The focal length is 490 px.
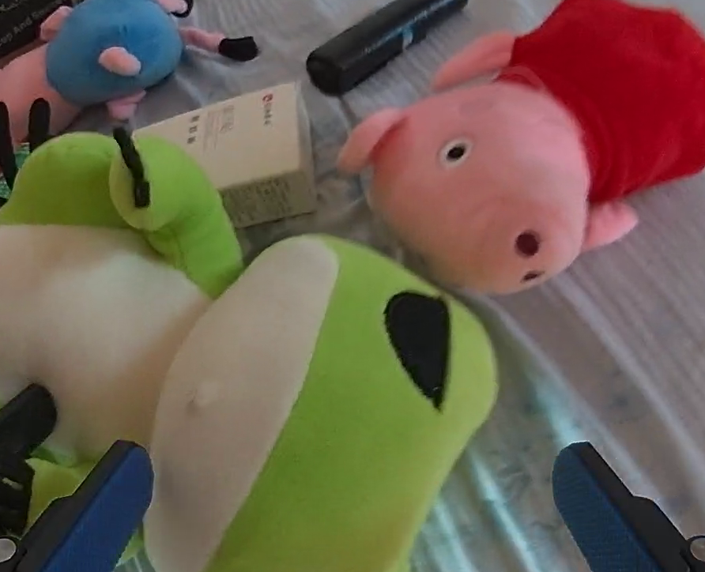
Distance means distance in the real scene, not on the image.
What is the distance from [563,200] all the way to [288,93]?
0.545 feet

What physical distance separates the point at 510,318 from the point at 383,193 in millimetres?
77

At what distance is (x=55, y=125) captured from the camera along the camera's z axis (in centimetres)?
32.2

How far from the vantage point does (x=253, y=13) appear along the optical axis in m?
0.371

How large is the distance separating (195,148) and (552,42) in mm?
186

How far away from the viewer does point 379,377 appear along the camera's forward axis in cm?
11.9

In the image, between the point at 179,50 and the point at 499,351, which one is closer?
the point at 499,351

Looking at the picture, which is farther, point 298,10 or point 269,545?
point 298,10

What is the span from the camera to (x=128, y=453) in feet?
0.315

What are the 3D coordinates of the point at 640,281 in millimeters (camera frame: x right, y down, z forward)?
(136, -3, 199)

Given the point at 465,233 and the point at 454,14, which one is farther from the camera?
the point at 454,14

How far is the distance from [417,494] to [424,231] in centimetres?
9.2

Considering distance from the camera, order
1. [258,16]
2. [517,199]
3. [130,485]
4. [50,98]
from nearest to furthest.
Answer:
[130,485] → [517,199] → [50,98] → [258,16]

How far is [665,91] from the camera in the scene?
16.2cm

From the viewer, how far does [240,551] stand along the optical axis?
0.340 feet

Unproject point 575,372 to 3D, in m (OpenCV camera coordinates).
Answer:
(0.094, 0.036, 0.186)

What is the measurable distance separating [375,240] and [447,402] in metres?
0.123

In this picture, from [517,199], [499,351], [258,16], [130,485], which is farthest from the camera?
[258,16]

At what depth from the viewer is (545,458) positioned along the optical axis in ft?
0.564

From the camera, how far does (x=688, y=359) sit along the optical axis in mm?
177

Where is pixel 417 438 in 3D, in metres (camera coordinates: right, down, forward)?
(0.016, 0.038, 0.116)

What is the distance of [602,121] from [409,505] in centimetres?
15.7

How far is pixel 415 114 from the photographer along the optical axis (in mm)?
185
